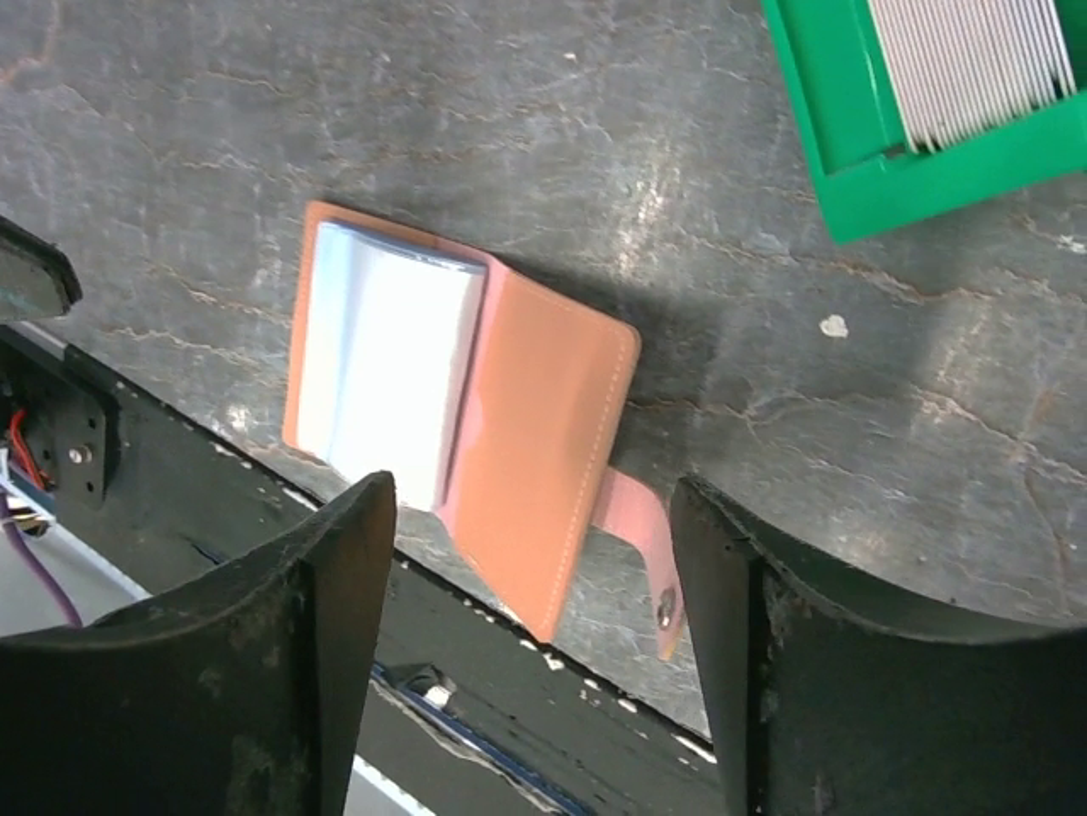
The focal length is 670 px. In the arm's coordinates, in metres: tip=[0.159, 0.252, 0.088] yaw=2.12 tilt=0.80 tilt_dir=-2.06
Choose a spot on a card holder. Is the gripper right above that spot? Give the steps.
Card holder: at (534, 480)
Going straight down, the gripper lands at: (644, 416)
Offset right in the image ~ -0.032 m
Offset up in the image ~ -0.022 m
Image right, in the arm's axes = (cos(yaw), sin(yaw)) = (cos(2.12), sin(2.12)) = (-0.522, 0.853)
Image up, in the arm's axes = (-sin(yaw), cos(yaw)) = (-0.853, -0.522)
Move = offset right * image right + offset up * image up = -0.032 * (-0.522, 0.853) + (-0.022) * (-0.853, -0.522) = (0.035, -0.016) m
Target = tip + move = (0.159, 0.252) + (0.035, -0.016) = (0.194, 0.236) m
Distance to move = sqrt(0.035**2 + (-0.016)**2) = 0.038 m
Lined up (within 0.02 m)? 0.038 >= 0.02, so no
